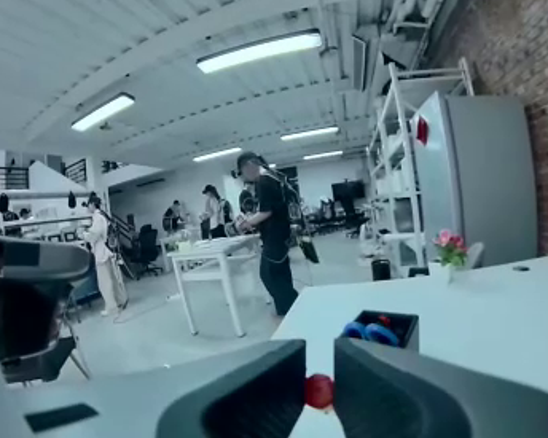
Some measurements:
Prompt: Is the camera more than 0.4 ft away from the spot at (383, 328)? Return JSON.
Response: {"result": true}

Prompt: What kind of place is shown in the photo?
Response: It is a large indoor workspace with people standing at tables under ceiling lights.

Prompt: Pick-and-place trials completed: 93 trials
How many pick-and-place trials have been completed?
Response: 93 trials

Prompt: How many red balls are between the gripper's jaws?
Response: One

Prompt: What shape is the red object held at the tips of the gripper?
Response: Round, like a ball

